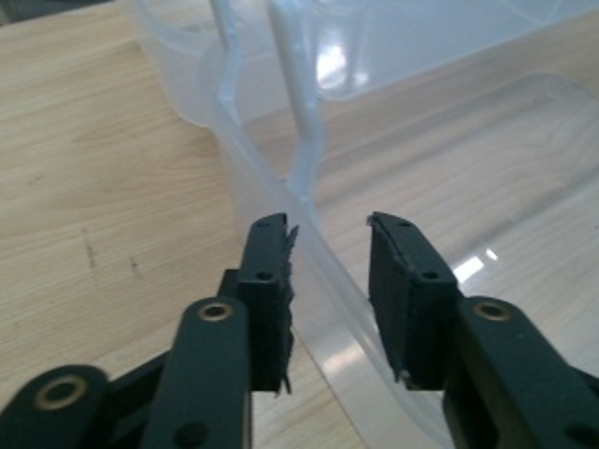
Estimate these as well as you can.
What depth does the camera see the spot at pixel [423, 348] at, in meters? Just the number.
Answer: 0.079
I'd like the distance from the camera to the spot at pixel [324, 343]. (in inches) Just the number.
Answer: 8.0
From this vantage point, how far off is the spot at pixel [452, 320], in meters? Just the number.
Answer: 0.076
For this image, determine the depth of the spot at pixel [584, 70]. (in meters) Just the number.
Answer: 0.351
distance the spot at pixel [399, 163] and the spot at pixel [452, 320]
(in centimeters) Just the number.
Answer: 21.6
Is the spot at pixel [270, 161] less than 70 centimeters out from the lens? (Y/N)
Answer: Y
